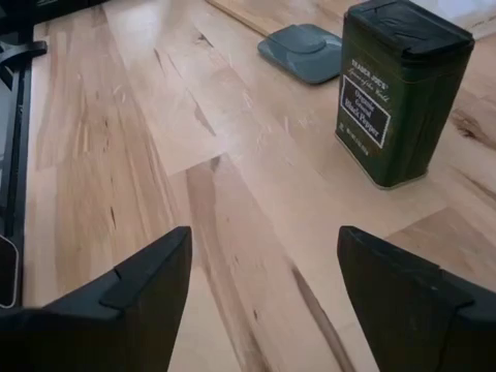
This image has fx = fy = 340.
the move, not forward, that aims the claw at the dark green square spice box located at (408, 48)? [cm] Reply in plain English.

The move is 5.8 cm right and 6.0 cm up.

Determine the axial distance between the fingertips and the dark green square spice box. [cm] Reply in plain English.

Estimated 4.9 cm.

